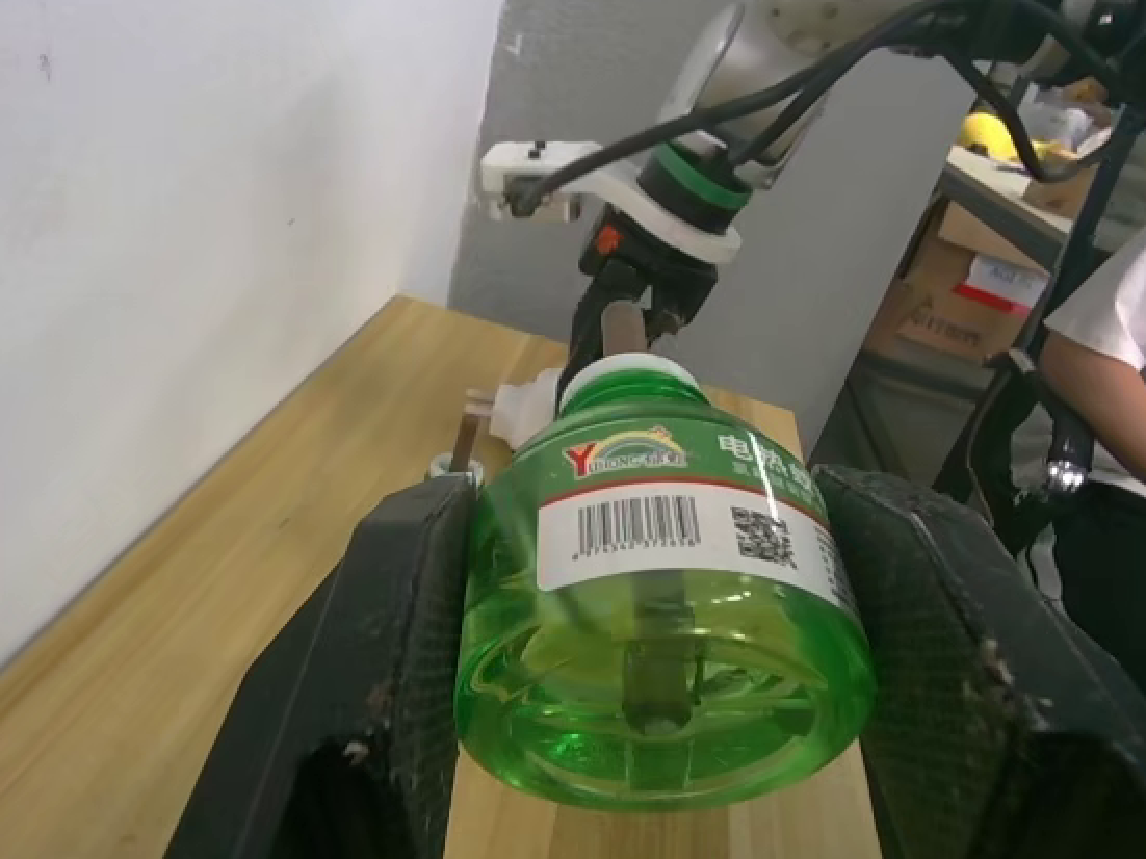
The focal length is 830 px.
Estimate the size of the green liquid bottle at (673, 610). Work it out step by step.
True span: about 5.2 cm
Opposite edges: (653, 809), (696, 383)
Apparent span = sqrt((696 - 653)^2 + (809 - 383)^2) = 428 px
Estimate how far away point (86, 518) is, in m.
0.293
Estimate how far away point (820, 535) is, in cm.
8.0
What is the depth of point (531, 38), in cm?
66.6
